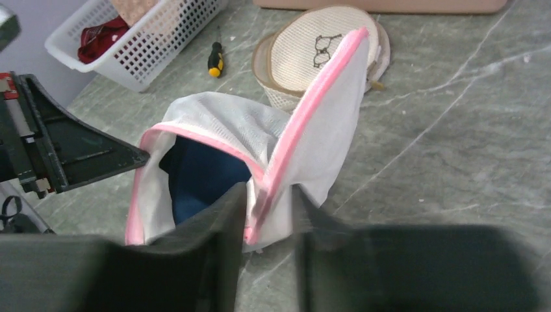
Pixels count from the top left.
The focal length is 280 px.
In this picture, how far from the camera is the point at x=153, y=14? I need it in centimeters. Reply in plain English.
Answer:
Depth: 45.8 cm.
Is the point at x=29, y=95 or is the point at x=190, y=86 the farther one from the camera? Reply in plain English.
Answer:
The point at x=190, y=86, it's more distant.
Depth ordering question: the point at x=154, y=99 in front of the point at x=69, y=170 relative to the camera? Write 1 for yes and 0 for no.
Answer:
0
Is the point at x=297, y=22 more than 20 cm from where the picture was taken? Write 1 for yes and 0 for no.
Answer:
1
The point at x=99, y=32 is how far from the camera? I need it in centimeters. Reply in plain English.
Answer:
Depth: 56.2 cm.
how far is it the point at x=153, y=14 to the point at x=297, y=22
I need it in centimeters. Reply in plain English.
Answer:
Looks like 23.9 cm.
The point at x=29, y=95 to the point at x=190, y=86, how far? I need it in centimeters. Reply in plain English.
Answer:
Approximately 28.5 cm.
